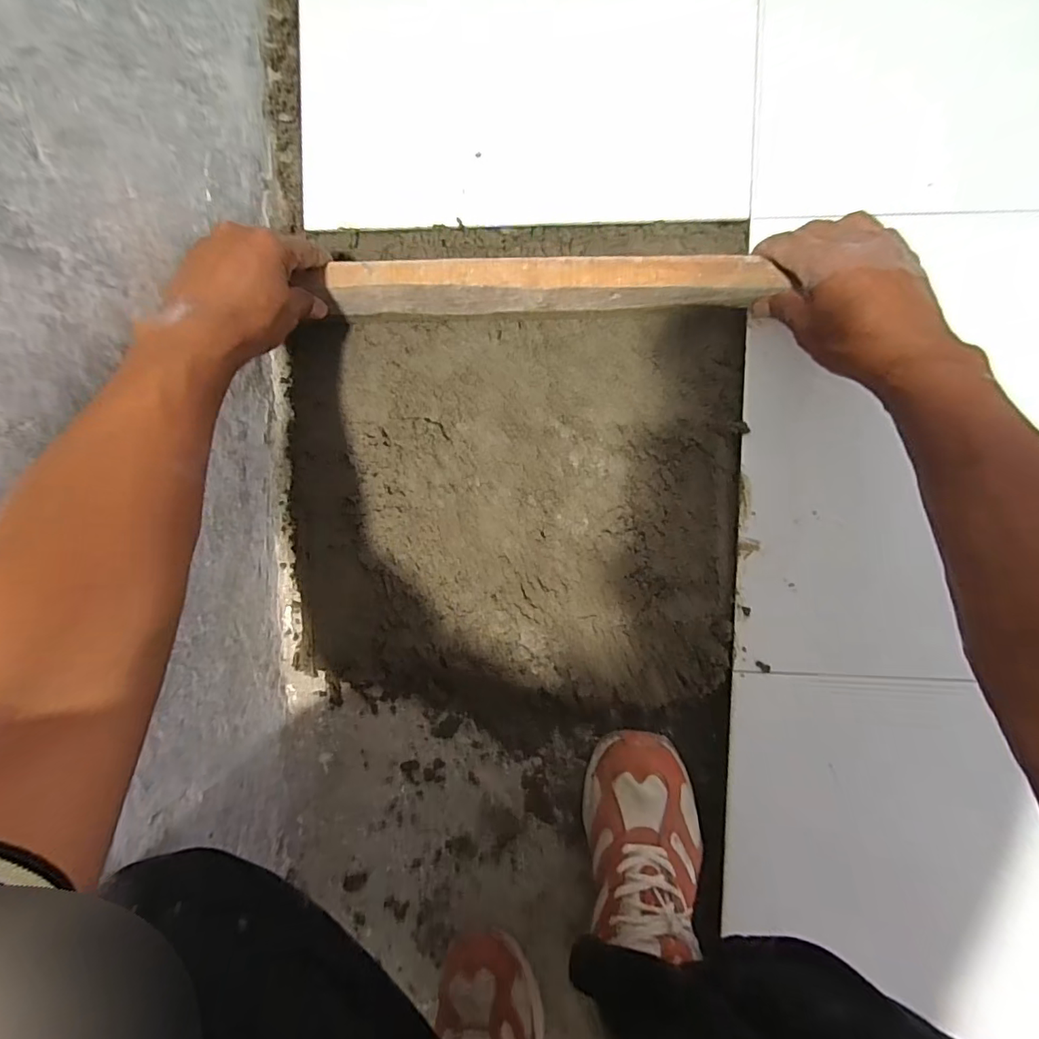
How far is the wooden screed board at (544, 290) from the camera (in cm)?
42.5
